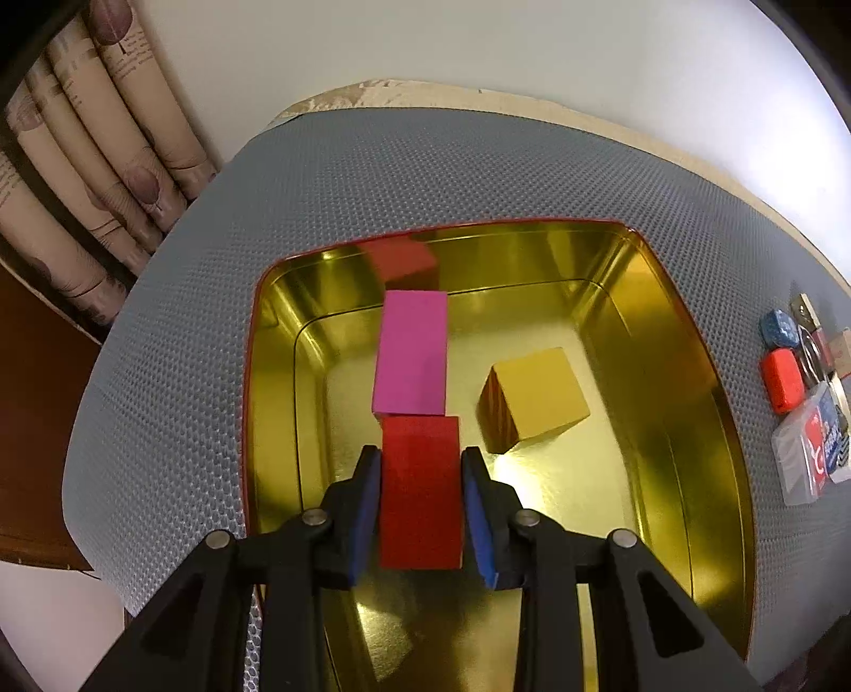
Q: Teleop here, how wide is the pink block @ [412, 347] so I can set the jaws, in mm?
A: 28 millimeters
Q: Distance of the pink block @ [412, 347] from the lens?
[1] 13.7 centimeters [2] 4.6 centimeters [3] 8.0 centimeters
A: [1]
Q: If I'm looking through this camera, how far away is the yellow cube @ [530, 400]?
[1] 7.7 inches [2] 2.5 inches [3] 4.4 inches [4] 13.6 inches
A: [3]
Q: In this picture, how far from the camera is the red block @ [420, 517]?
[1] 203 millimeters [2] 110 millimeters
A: [2]
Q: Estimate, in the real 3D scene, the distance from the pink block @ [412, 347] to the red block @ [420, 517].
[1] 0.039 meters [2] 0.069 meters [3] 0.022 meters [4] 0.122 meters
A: [2]
